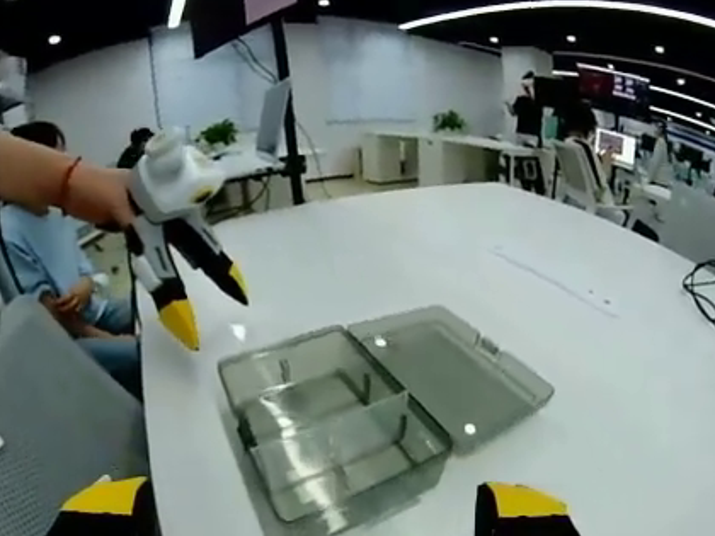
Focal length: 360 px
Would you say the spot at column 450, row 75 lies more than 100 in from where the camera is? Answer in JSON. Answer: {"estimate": true}
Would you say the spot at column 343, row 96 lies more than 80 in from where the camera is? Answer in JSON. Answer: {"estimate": true}
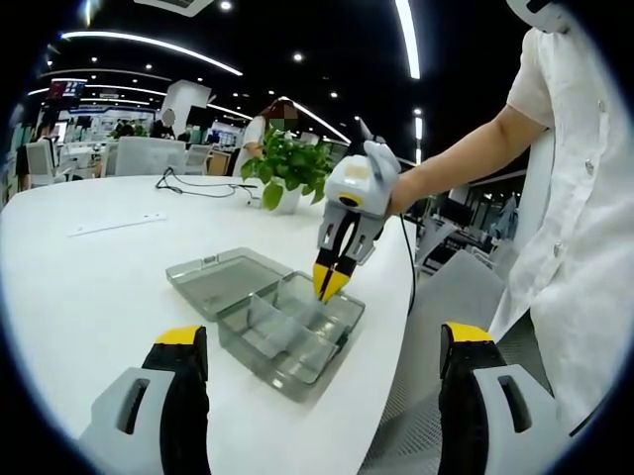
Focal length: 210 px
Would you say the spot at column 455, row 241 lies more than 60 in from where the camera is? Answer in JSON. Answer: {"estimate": true}
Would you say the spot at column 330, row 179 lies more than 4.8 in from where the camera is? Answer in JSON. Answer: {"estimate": true}
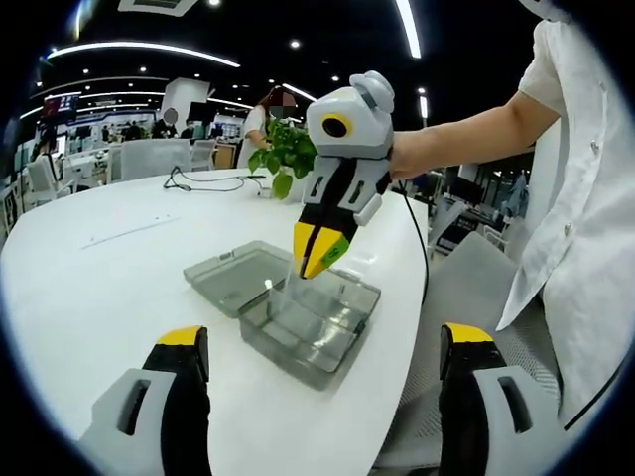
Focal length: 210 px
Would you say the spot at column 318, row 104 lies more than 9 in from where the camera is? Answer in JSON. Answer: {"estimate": false}
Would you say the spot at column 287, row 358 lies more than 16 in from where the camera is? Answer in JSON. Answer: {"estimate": false}
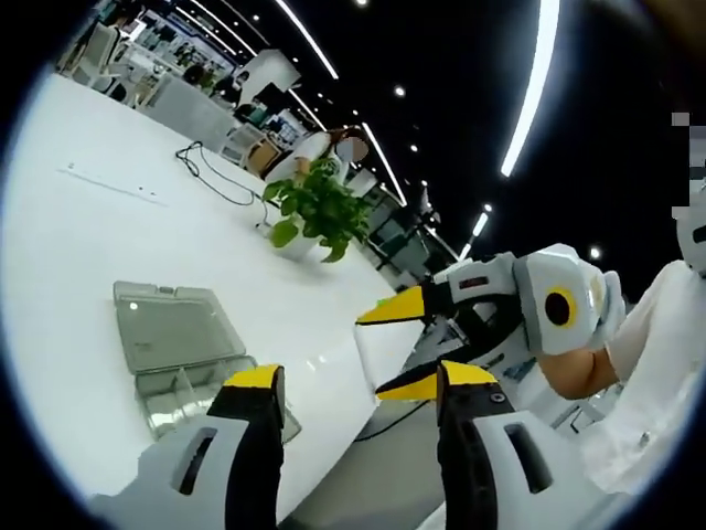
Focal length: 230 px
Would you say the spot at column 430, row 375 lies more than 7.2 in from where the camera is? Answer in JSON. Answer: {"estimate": false}
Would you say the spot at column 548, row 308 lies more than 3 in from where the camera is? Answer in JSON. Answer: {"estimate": true}
